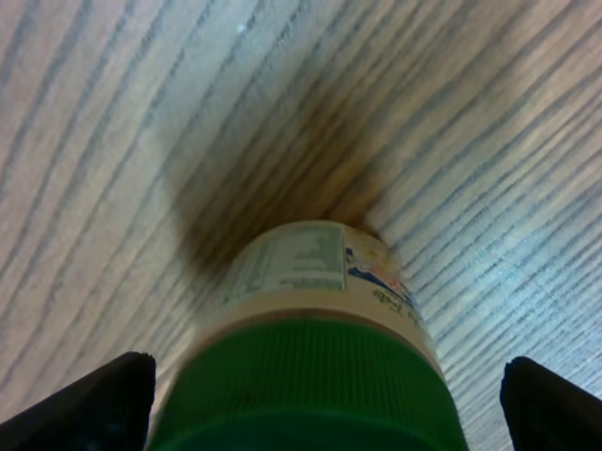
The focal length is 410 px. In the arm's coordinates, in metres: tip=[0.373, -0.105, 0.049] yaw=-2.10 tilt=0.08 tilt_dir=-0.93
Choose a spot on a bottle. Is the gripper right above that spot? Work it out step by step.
Bottle: at (308, 273)
Going straight down, the gripper lands at: (326, 269)
Offset right in the image ≈ -0.005 m
Offset up in the image ≈ 0.020 m
Image right, in the arm's axes = (cos(yaw), sin(yaw)) = (cos(-2.10), sin(-2.10)) = (-0.505, -0.863)
Image up, in the arm's axes = (-sin(yaw), cos(yaw)) = (0.863, -0.505)
Move = offset right × image right + offset up × image up = -0.005 × (-0.505, -0.863) + 0.020 × (0.863, -0.505) = (0.020, -0.006) m
Target = tip + move = (0.373, -0.105) + (0.020, -0.006) = (0.393, -0.111) m
Length of the move = √(0.020² + (-0.006)²) = 0.021 m
Lined up (within 0.02 m)? 0.021 ≥ 0.02, so no
